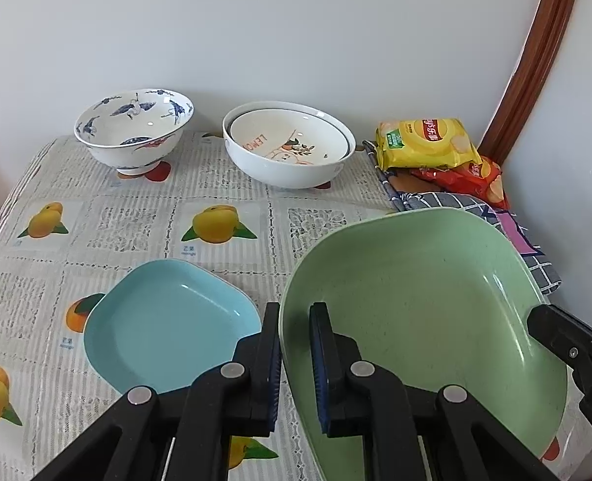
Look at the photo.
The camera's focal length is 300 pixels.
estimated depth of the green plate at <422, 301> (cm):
14.8
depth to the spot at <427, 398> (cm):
7.1
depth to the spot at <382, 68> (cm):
47.6
